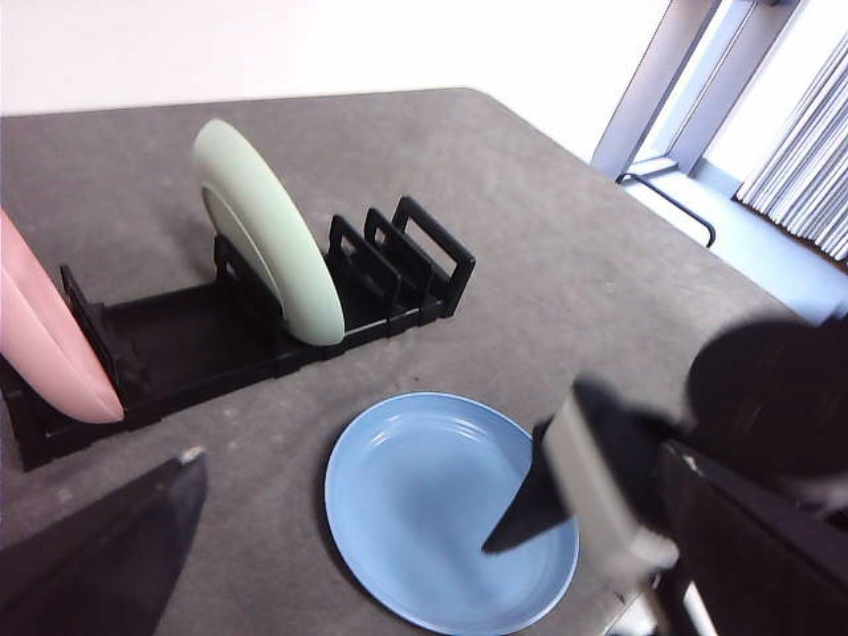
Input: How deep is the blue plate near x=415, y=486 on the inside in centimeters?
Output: 2
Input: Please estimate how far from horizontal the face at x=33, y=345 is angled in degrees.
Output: 82
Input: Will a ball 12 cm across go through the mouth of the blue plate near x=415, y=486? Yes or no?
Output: Yes.
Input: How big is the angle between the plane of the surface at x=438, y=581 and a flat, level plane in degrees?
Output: 5
